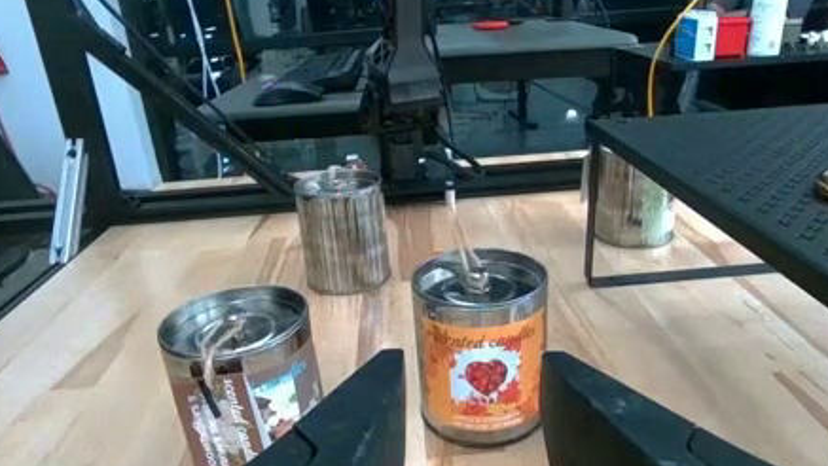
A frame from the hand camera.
Q1. am I lined up on the orange can seen at (478, 311) to within 30 mm
A1. no

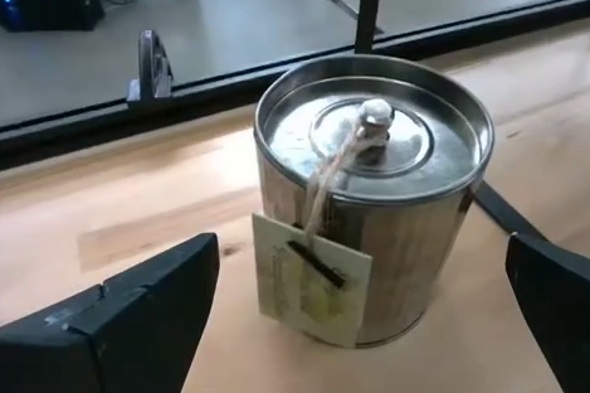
Q2. am I lined up on the silver tin seen at (398, 204) to within 30 mm
A2. yes

